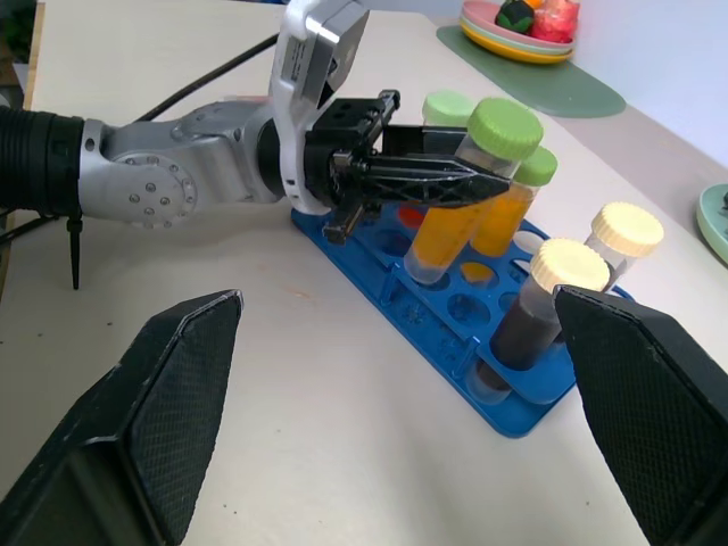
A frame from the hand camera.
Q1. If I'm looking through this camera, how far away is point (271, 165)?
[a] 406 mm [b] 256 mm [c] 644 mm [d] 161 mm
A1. b

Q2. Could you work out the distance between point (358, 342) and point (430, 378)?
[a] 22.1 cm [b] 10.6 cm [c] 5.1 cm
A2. c

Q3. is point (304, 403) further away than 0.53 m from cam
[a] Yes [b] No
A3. b

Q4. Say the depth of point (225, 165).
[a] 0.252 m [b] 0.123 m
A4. a

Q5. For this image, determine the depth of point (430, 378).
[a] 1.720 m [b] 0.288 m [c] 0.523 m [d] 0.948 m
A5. b

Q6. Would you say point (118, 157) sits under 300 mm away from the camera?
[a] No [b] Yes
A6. b

